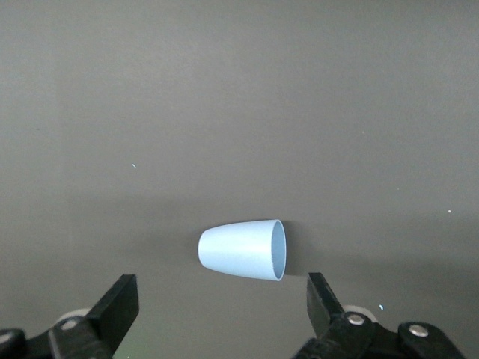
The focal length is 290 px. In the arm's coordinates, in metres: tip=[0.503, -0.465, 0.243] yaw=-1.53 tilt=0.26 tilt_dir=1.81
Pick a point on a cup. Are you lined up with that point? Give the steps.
Cup: pixel (248, 250)
Where the gripper would land: (280, 202)
Offset right in the image ≈ -0.030 m
Offset up in the image ≈ -0.047 m
Image right, in the arm's axes = (cos(yaw), sin(yaw)) = (cos(-1.53), sin(-1.53)) = (0.041, -0.999)
Image up, in the arm's axes = (-sin(yaw), cos(yaw)) = (0.999, 0.041)
Move = offset right × image right + offset up × image up = -0.030 × (0.041, -0.999) + (-0.047) × (0.999, 0.041) = (-0.048, 0.028) m
New position = tip + move = (0.503, -0.465) + (-0.048, 0.028) = (0.455, -0.437) m
Length of the move = √((-0.048)² + 0.028²) = 0.056 m
Lined up (within 0.02 m)? 0.056 ≥ 0.02, so no
